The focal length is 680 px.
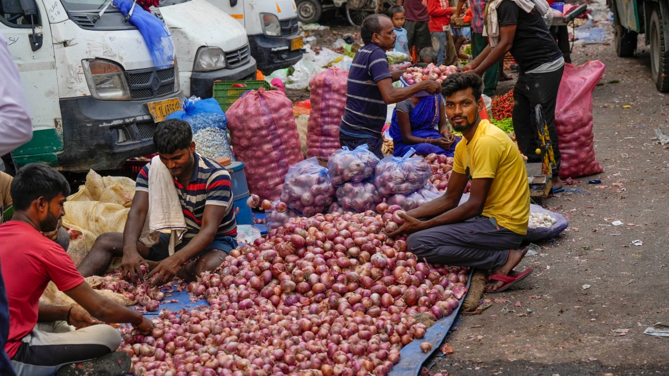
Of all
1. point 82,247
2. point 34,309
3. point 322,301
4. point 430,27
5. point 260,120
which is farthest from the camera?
point 430,27

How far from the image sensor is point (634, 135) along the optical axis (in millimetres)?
8203

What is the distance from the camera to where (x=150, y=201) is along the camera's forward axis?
15.1 ft

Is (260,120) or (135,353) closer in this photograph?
(135,353)

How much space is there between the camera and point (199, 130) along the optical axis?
6129 mm

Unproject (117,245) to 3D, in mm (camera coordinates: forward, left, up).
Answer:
(4770, 1515, -406)

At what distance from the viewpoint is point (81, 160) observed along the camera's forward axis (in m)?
5.86

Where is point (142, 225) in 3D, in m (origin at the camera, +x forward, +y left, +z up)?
(4.65, 1.31, -0.26)

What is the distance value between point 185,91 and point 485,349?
5.48m

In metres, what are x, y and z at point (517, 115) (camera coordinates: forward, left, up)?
(6.51, -1.74, 0.69)

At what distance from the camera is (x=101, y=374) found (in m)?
3.26

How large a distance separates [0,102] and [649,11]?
35.4ft

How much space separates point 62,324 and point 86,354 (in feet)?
0.96

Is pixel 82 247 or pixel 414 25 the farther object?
pixel 414 25

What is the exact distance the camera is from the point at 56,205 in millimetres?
3121

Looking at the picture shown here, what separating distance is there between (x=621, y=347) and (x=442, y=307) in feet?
3.27

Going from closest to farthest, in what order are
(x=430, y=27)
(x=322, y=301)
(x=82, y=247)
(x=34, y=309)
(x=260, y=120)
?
1. (x=34, y=309)
2. (x=322, y=301)
3. (x=82, y=247)
4. (x=260, y=120)
5. (x=430, y=27)

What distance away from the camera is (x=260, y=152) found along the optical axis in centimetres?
631

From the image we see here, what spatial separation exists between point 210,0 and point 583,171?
5.74 meters

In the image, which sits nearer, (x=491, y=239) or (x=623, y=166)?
(x=491, y=239)

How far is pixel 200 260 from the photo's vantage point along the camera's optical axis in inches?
182

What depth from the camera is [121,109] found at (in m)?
5.98

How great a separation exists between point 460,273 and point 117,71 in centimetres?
348
